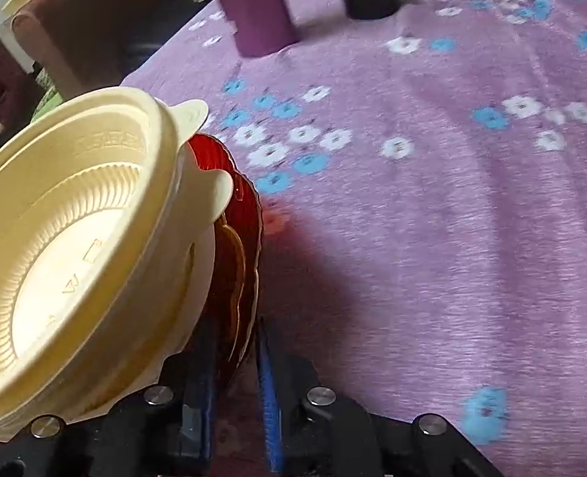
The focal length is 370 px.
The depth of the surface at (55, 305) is 138 millimetres.
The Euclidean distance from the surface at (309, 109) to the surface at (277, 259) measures 124 millimetres.
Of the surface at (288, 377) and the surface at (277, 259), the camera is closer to the surface at (288, 377).
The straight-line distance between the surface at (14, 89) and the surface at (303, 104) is 1936 millimetres.
